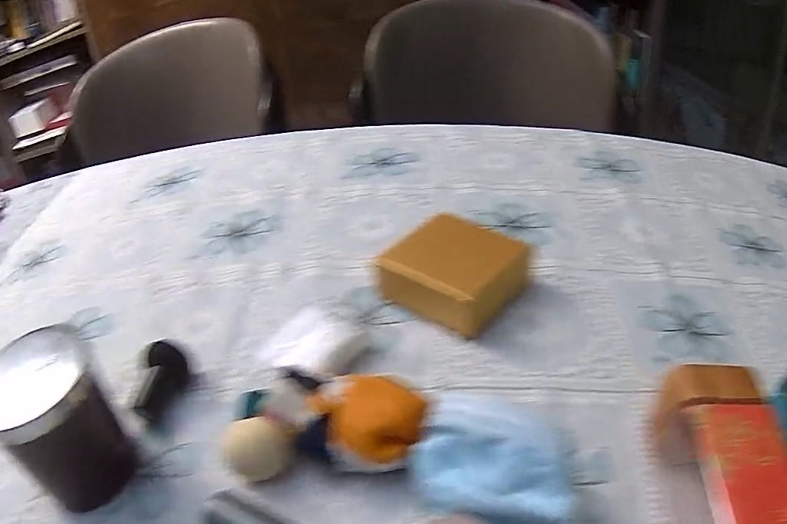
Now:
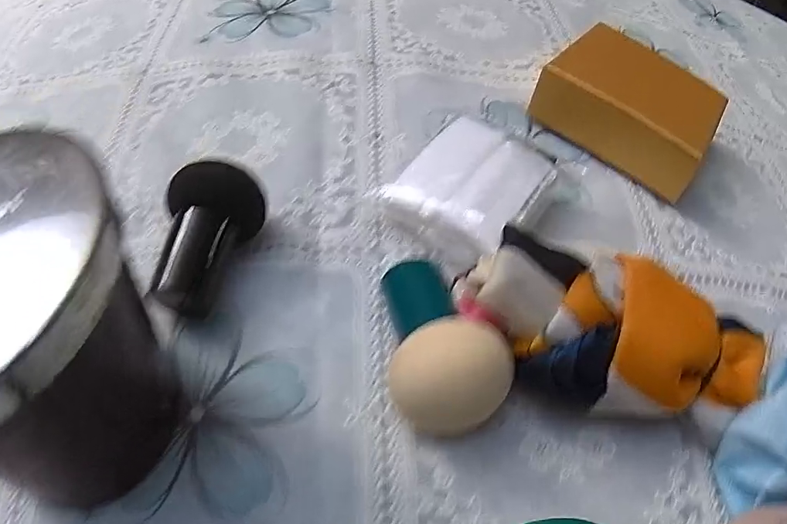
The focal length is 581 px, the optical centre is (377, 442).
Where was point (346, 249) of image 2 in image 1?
[239, 388]
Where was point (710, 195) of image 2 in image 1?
[515, 326]
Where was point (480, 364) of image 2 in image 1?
[262, 441]
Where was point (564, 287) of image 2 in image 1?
[308, 396]
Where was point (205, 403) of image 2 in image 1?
[147, 466]
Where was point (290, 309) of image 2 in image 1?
[199, 421]
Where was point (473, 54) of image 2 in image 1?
[359, 253]
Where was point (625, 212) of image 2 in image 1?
[423, 350]
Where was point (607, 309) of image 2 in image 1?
[332, 405]
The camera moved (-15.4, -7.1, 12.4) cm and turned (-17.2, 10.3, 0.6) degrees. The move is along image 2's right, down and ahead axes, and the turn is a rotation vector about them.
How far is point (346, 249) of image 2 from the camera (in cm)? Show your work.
In image 1: (239, 388)
Lens distortion: too large to triangulate
Estimated depth ~ 21.8 cm
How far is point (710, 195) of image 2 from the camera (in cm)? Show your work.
In image 1: (515, 326)
Lens distortion: too large to triangulate
Estimated depth ~ 25.5 cm
